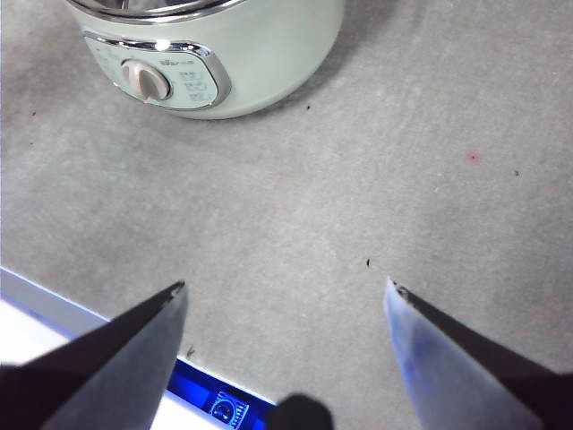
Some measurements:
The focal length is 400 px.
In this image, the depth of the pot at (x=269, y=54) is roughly 32.5 cm.
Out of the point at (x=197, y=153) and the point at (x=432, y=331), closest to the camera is the point at (x=432, y=331).
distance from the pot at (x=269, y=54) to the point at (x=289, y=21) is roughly 2.9 cm
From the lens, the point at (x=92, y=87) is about 44.0 cm away.
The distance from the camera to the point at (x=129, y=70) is 32.0 cm.
